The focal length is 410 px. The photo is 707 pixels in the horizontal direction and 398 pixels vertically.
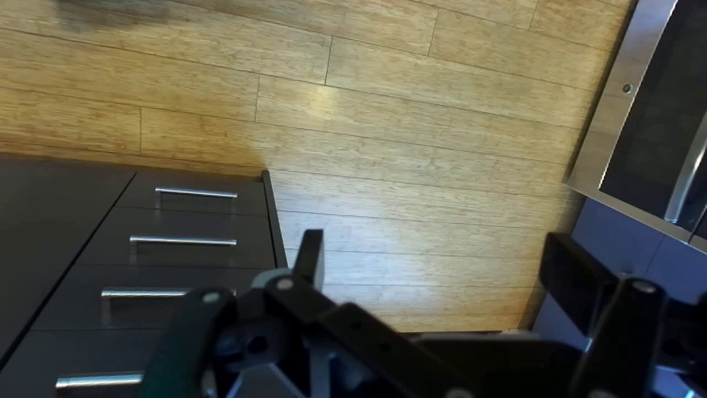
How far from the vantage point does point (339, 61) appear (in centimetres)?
118.6

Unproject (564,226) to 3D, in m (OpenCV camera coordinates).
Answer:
(0.880, 0.111, 1.712)

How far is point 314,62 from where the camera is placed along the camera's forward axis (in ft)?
3.834

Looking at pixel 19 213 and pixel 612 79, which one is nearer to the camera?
pixel 19 213

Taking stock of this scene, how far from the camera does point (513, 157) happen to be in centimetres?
150.3

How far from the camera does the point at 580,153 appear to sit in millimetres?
1585

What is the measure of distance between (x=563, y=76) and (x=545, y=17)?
219 millimetres

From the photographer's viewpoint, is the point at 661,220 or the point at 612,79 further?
the point at 612,79

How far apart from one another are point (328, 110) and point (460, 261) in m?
0.831

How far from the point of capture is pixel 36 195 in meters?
0.798

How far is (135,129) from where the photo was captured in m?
1.110

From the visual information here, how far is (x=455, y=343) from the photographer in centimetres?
9.6

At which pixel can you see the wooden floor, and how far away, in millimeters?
[386, 166], 1372 millimeters

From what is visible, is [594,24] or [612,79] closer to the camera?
[594,24]

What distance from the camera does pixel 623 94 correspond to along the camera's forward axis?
144.8 centimetres

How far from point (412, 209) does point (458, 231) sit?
0.782 ft

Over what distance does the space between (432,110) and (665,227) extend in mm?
865

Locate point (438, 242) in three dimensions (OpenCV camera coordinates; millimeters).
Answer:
(321, 162, 1567)
